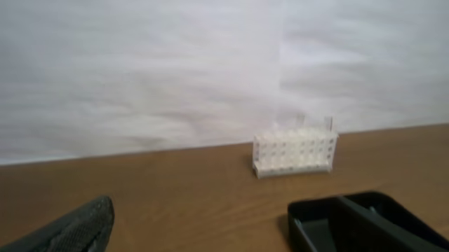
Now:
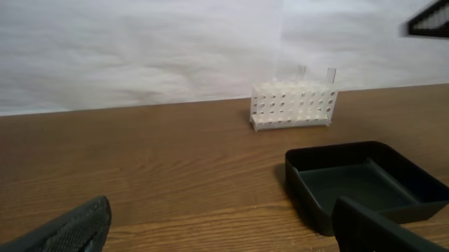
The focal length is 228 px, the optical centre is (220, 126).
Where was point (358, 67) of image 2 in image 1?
[355, 111]
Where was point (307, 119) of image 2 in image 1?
[308, 166]
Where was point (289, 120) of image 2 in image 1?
[290, 167]
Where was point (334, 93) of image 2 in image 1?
[333, 140]
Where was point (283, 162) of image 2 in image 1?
[285, 213]
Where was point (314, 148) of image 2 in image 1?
[316, 199]
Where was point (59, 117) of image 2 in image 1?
[68, 165]
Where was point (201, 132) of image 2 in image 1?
[205, 180]
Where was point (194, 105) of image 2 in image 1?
[198, 150]
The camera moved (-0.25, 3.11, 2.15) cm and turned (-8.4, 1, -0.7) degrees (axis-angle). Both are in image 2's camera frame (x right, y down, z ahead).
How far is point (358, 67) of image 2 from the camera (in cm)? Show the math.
Match in image 1: (355, 111)
Lens distortion: small
Without the rotation = (355, 111) rotated by (8.4, -1, 0.7) degrees = (353, 79)
Parallax in y = 79 - 67 = 12 px
Pixels from centre = 79 - 126 = -47 px
Depth = (focal length * move down - pixels from centre * move ahead) / parallax = (228 * 3.11 - (-47) * 2.15) / 12 = (709.08 - (-101.05)) / 12 = 810.13 / 12 = 67.5 cm
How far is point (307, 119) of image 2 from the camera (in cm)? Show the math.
Match in image 1: (308, 166)
Lens distortion: small
Without the rotation = (308, 166) rotated by (8.4, -1, 0.7) degrees = (302, 133)
Parallax in y = 133 - 119 = 14 px
Pixels from centre = 133 - 126 = 7 px
Depth = (focal length * move down - pixels from centre * move ahead) / parallax = (228 * 3.11 - 7 * 2.15) / 14 = (709.08 - 15.05) / 14 = 694.03 / 14 = 49.6 cm
